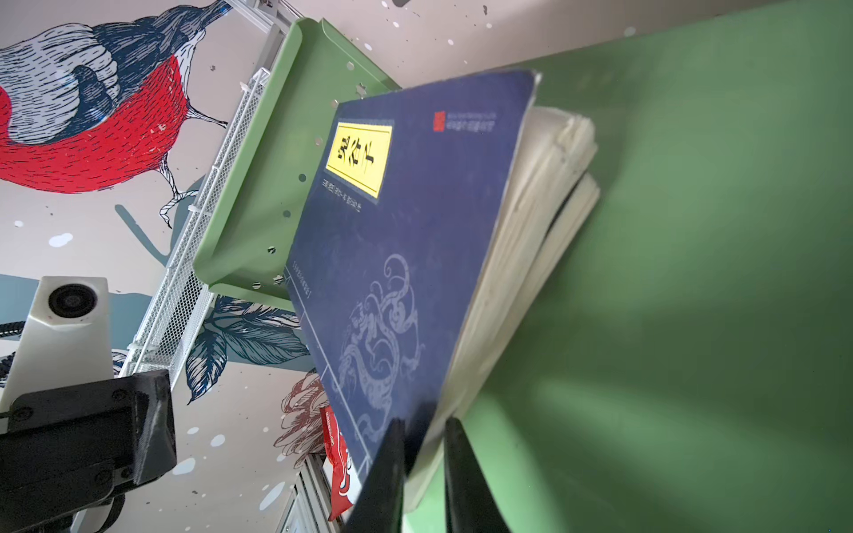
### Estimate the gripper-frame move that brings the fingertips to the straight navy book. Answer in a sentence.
To bring the fingertips to the straight navy book, the gripper must move 11 mm to the left, 48 mm up and 52 mm forward.

